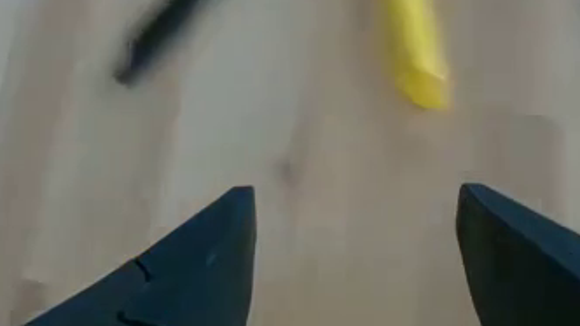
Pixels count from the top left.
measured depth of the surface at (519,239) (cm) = 8.2
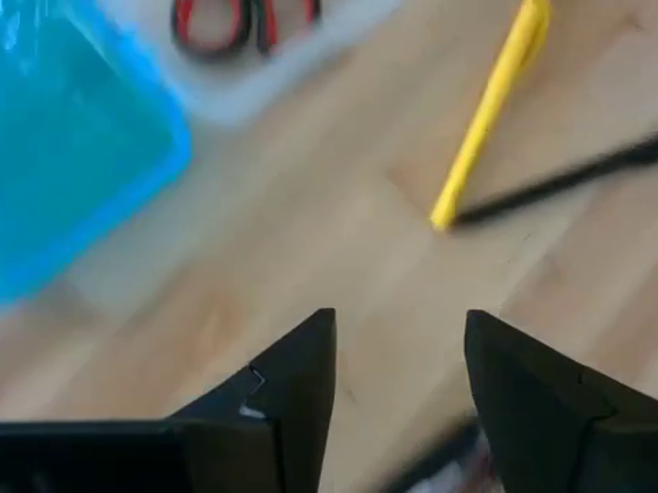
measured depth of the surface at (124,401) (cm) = 21.7
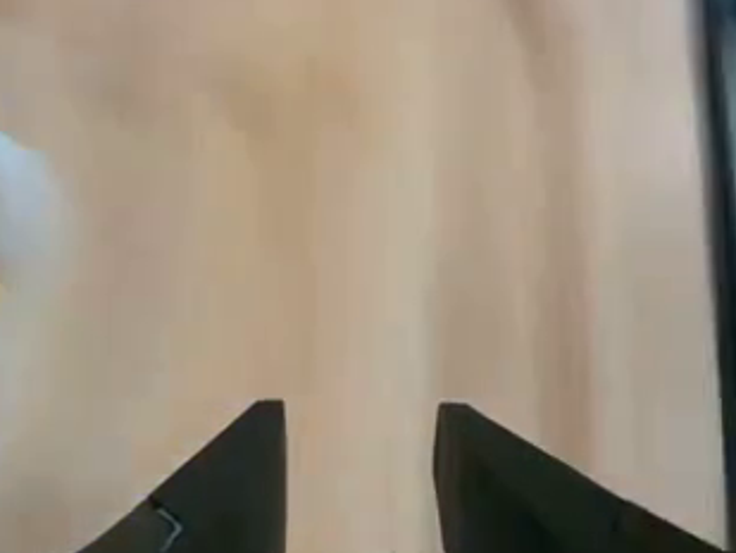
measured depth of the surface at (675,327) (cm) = 33.2
